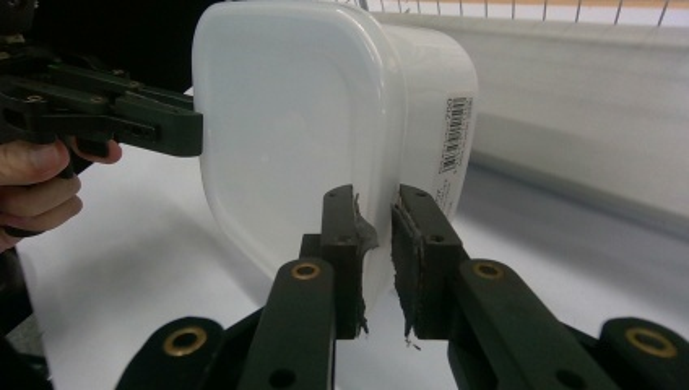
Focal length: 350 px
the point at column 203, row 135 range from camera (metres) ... 0.185
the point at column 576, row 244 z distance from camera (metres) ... 0.193
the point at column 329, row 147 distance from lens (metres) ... 0.118
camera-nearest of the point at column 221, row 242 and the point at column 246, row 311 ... point at column 246, row 311
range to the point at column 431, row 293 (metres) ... 0.078
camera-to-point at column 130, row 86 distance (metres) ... 0.191
